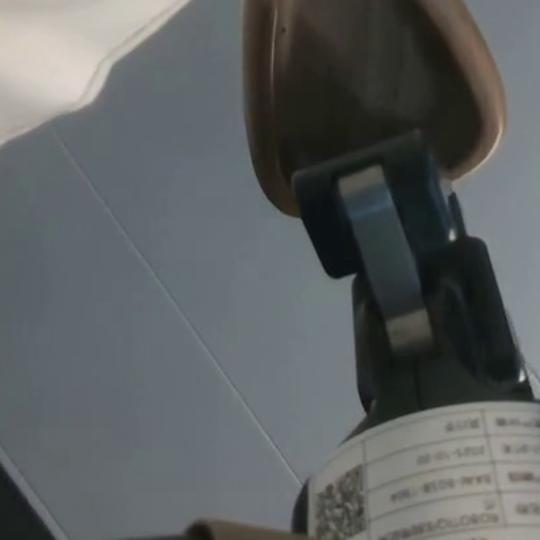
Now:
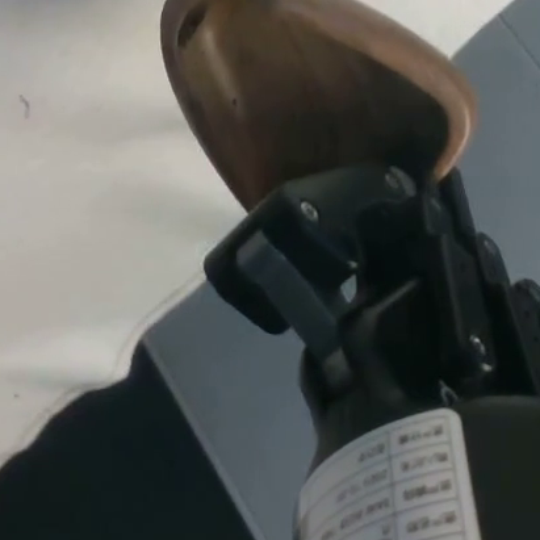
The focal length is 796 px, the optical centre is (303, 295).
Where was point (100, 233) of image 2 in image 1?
out of view
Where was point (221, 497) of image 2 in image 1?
out of view
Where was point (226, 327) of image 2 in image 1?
out of view
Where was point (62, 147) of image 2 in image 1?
out of view
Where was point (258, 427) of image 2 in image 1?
out of view
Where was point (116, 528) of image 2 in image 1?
out of view
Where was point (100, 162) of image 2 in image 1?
out of view
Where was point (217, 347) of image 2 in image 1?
out of view
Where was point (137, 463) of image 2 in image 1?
out of view
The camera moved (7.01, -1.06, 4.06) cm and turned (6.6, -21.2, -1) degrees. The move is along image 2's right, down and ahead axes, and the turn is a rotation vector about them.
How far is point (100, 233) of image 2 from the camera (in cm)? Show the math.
Same point in image 1: out of view, so can't triangulate
Depth by eye ≈ 45.5 cm
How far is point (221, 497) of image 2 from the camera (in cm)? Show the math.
Same point in image 1: out of view, so can't triangulate
Depth by eye ≈ 146.5 cm
